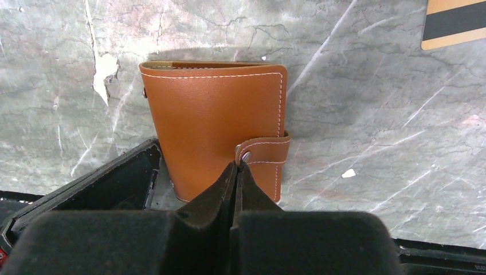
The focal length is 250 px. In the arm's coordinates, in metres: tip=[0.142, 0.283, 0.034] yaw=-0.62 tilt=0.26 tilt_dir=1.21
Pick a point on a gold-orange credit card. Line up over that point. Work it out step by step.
Gold-orange credit card: at (454, 26)
Going straight down, the gripper lands at: (241, 141)
Gap right in the image ≈ 0.108 m
Gap up in the image ≈ 0.074 m
Image right, in the arm's axes = (cos(yaw), sin(yaw)) = (cos(-0.62), sin(-0.62)) = (0.814, -0.581)
Image up, in the arm's axes = (-sin(yaw), cos(yaw)) = (0.581, 0.814)
Move = gap right × image right + gap up × image up = 0.108 × (0.814, -0.581) + 0.074 × (0.581, 0.814) = (0.131, -0.003) m
Goal = tip + move = (0.142, 0.283) + (0.131, -0.003) = (0.273, 0.280) m
Length of the move = √(0.131² + (-0.003)²) = 0.131 m
Lined up already (within 0.02 m)? 0.131 ≥ 0.02, so no
